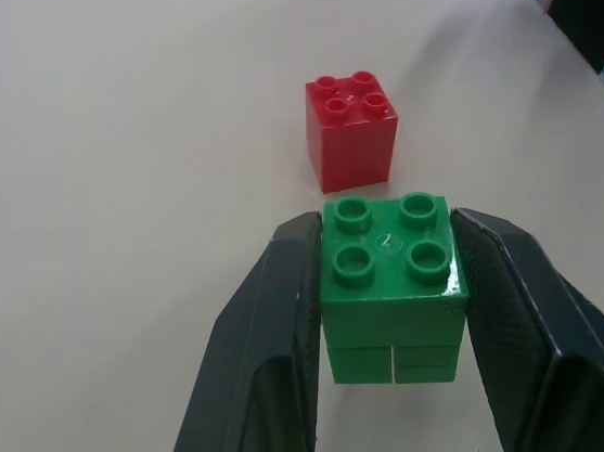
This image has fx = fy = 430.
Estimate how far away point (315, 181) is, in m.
0.190
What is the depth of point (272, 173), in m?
0.193
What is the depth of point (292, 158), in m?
0.199
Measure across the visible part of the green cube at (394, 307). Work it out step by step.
True size ≈ 4.4 cm
Opposite edges: (394, 198), (394, 382)
Size in the image = 382 - 198 = 184 px
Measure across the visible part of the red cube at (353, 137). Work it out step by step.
True size ≈ 4.7 cm
Opposite edges: (346, 77), (359, 186)
Size in the image = √((359 - 346)² + (186 - 77)²) = 110 px
